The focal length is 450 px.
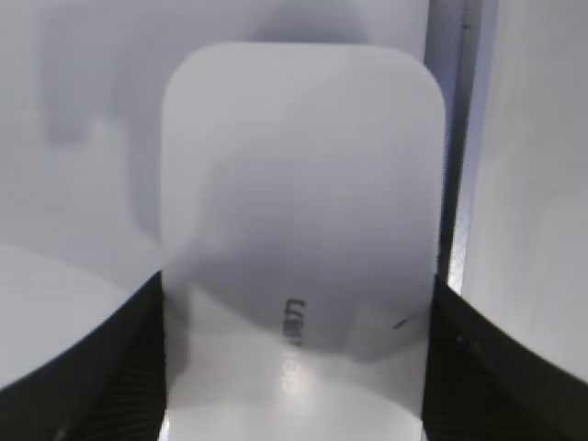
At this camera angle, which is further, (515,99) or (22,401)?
(515,99)

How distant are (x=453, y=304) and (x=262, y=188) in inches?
1.91

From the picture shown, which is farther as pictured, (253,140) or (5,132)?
(5,132)

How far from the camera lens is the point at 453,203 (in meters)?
0.146

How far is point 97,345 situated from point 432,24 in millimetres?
118

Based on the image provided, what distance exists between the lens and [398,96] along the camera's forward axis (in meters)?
0.098

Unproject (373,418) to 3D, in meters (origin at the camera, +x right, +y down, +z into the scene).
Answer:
(0.018, 0.051, 0.108)

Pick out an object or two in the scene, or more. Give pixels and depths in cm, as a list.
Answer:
- eraser (303, 201): 10.2 cm

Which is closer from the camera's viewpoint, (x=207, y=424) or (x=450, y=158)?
(x=207, y=424)

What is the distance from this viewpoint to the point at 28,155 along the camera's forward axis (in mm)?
130

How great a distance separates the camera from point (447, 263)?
0.151 metres

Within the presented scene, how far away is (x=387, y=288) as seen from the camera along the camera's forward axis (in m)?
0.104

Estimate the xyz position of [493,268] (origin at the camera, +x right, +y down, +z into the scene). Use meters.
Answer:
(0.069, 0.023, 0.159)

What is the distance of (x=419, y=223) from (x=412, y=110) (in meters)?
0.025

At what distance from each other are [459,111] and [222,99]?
0.076 metres

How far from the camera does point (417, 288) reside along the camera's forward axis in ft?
0.336

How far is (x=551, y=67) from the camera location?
14.6cm

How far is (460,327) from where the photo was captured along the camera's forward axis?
0.088m
